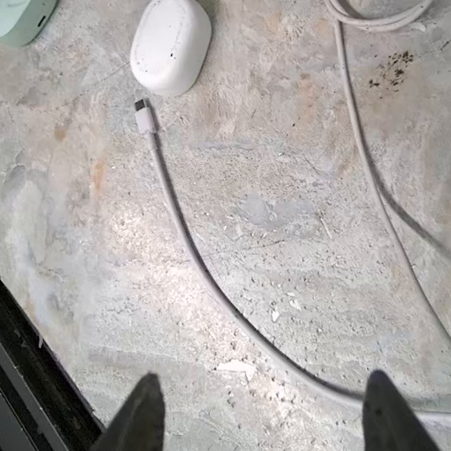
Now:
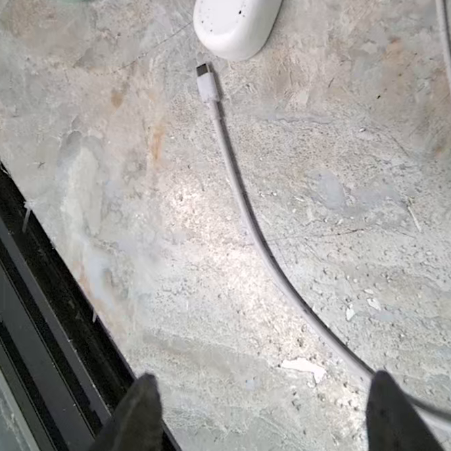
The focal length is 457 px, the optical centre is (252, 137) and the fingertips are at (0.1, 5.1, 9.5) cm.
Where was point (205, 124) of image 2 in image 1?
[143, 153]
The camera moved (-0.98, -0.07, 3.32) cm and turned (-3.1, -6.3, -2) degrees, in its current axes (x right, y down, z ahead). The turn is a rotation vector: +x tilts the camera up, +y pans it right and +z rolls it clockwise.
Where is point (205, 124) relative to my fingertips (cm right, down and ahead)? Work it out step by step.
In image 1: (143, 153)
Lens distortion: small
With the camera's turn undone = (143, 153) rotated by (3.1, 6.3, 2) degrees = (195, 125)
Disparity in x = 195 − 205 = -10 px
Pixels from centre = 195 − 252 = -57 px
Depth = (focal length × move right − pixels from centre × move ahead) / disparity = (457 × (-0.98) − (-57) × 3.32) / (-10) = (-447.86 − (-189.24)) / (-10) = -258.62 / (-10) = 25.9 cm
Right of the camera = (x − centre x) × depth / focal length = (205 − 252) × 25.9 / 457 = -2.7 cm
Down from the camera = (y − centre y) × depth / focal length = (124 − 137) × 25.9 / 457 = -0.7 cm
From the fingertips = (right, down, depth) − fingertips = (-2.7, -0.7, 25.9) − (0.1, 5.1, 9.5) = (-2.8, -5.8, 16.4) cm
Is that point where the fingertips would close? no
